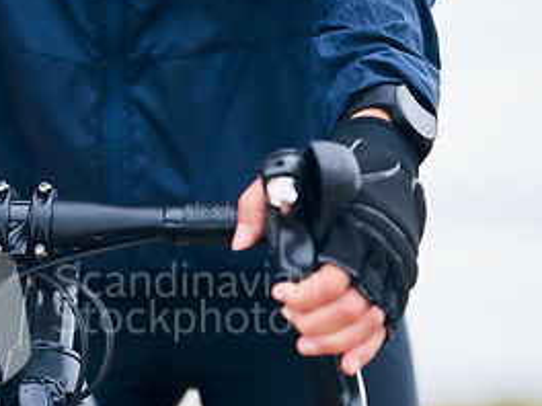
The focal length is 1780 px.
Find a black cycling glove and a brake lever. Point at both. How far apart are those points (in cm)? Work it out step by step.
Black cycling glove: pixel (378, 216), depth ~ 115.7 cm
Brake lever: pixel (298, 259), depth ~ 114.4 cm
Gap in the image plane ~ 6.1 cm
Depth gap = 115.7 - 114.4 = 1.3 cm
Distance = sqrt(gap in the image plane**2 + depth gap**2) = sqrt(6.1**2 + 1.3**2) = 6.2 cm
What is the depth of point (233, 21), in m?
1.525
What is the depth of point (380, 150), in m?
1.192
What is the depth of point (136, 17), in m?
1.512
